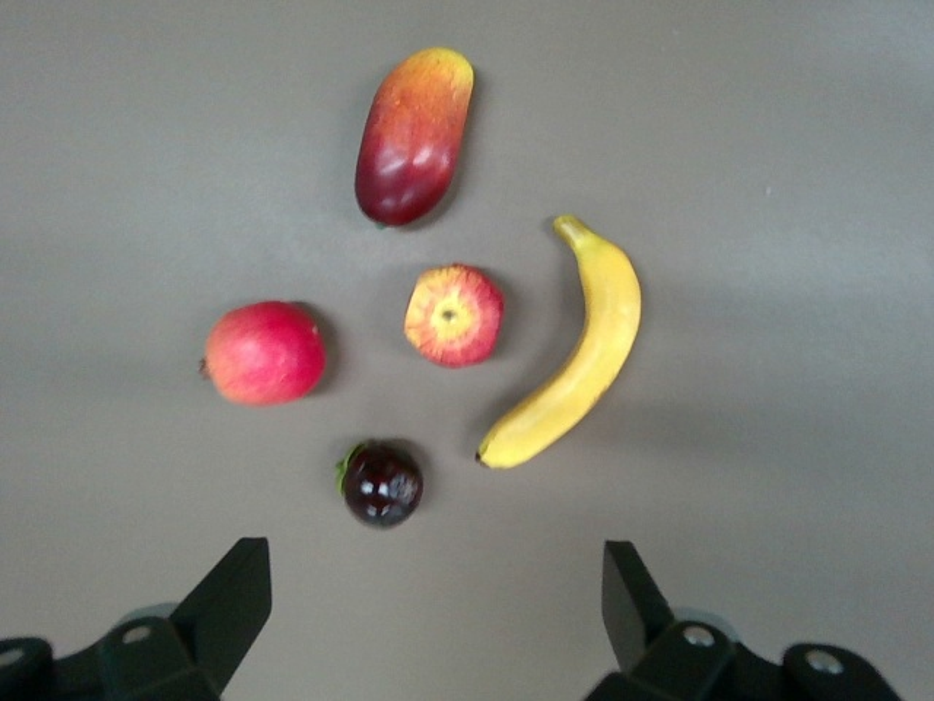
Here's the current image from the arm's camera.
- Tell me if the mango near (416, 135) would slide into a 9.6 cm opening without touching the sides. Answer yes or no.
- yes
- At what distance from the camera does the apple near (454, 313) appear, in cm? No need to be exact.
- 37 cm
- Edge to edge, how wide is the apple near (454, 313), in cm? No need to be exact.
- 6 cm
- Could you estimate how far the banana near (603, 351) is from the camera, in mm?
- 388 mm
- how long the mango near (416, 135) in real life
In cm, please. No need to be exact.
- 11 cm
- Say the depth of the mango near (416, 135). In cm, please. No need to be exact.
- 36 cm
